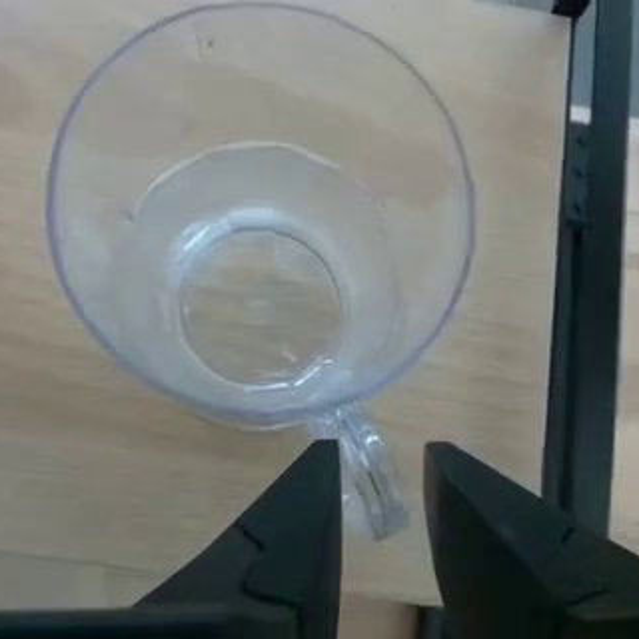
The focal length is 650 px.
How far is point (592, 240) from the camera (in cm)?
17.7
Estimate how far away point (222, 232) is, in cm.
19.1
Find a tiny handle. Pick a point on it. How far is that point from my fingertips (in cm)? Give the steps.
Where the fingertips would meet: at (400, 469), depth ≈ 10.9 cm
Tiny handle: at (376, 516), depth ≈ 18.3 cm
Forward = object depth - fingertip depth = 18.3 - 10.9 = 7.4 cm
Right of the fingertips ≈ 0.0 cm
Down from the fingertips ≈ 2.6 cm
Distance = sqrt(forward^2 + right^2 + down^2) = sqrt(7.4^2 + 0.0^2 + 2.6^2) = 7.8 cm
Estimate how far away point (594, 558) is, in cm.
6.8
